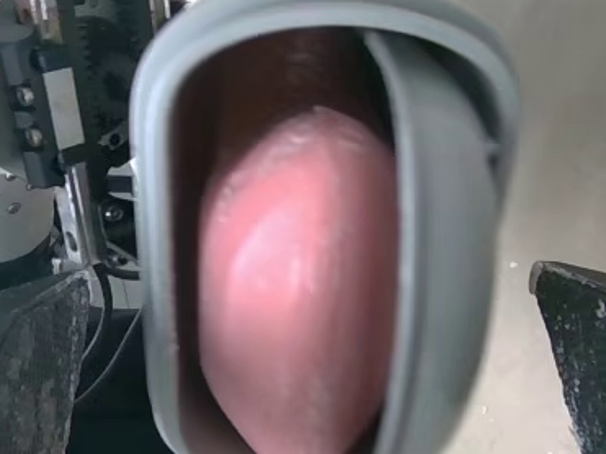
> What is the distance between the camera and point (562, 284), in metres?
0.094 metres.
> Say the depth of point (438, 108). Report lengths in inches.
2.6 inches.
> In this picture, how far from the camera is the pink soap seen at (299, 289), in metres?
0.062 metres.
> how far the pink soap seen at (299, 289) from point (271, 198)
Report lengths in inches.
0.4 inches.
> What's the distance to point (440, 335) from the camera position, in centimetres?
6.6 centimetres.
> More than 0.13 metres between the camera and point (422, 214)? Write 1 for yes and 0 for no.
0
